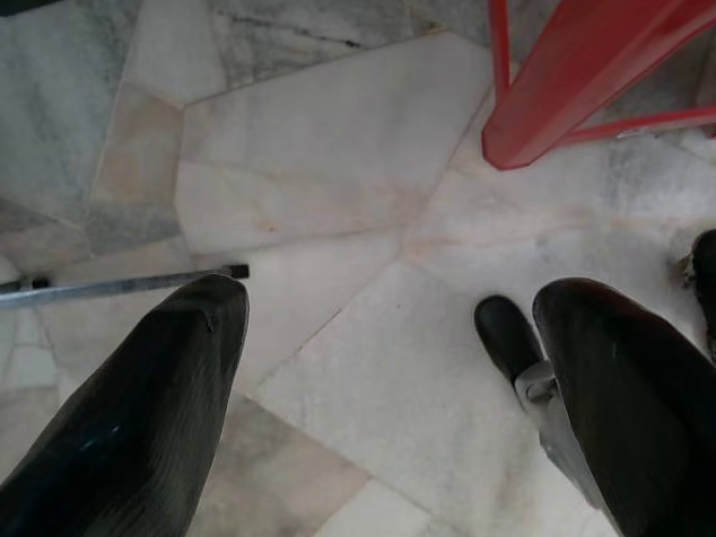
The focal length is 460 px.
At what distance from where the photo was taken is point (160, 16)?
2.350 ft

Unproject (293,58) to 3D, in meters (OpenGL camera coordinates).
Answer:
(-0.097, 0.315, -0.687)

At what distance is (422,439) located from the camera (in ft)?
2.306

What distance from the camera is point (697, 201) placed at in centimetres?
61.9

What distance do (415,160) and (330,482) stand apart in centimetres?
52.0

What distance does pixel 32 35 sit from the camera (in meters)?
0.761

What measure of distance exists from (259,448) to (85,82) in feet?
2.167

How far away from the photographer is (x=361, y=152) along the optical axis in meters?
0.681

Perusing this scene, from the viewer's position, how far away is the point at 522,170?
0.646m

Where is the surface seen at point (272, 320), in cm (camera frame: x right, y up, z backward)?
(-13.4, -8.3, -72.6)

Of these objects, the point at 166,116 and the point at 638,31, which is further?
the point at 166,116

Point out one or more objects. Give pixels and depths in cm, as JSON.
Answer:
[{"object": "thin grey metal rod", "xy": [111, 285], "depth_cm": 58.2}]

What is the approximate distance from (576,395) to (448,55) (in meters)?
0.654

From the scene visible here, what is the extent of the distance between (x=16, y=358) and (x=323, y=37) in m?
0.761

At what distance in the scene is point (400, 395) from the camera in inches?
27.67

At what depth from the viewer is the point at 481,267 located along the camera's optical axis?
66.8 centimetres

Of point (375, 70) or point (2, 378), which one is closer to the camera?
point (375, 70)
